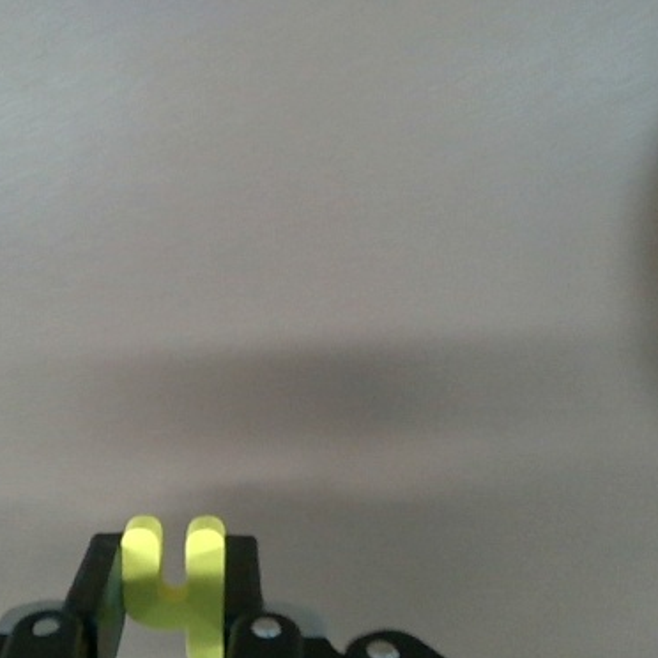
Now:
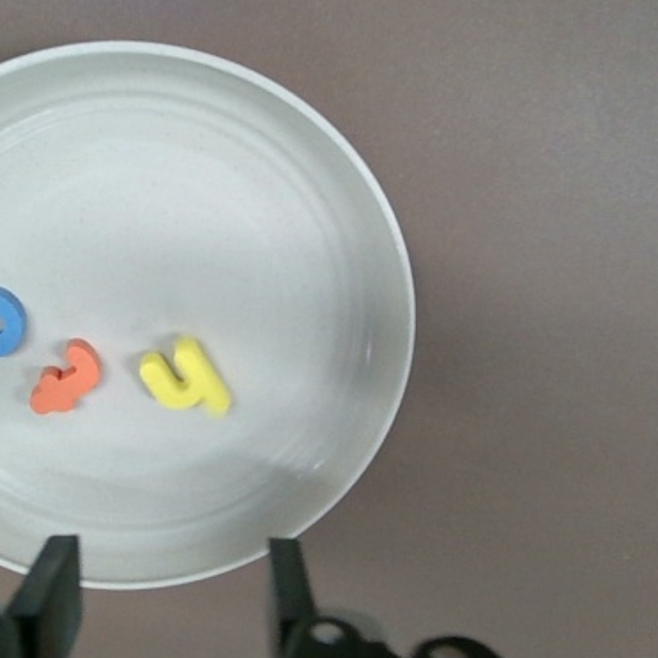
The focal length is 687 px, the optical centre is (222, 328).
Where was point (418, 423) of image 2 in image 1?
out of view
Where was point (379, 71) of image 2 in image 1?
out of view
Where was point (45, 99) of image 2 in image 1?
out of view
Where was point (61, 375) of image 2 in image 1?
out of view
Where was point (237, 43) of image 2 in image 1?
out of view
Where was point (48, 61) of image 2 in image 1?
out of view
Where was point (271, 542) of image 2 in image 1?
on the gripper
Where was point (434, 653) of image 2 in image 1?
on the gripper
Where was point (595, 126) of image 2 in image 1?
out of view
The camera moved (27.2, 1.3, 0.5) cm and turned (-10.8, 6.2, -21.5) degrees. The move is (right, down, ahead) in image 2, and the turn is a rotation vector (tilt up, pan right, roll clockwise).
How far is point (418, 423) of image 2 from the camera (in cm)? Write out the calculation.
Match in image 1: out of view, so can't triangulate
Depth ~ 28.5 cm
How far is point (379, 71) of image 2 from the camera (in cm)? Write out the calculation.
Match in image 1: out of view, so can't triangulate
Depth ~ 23.7 cm
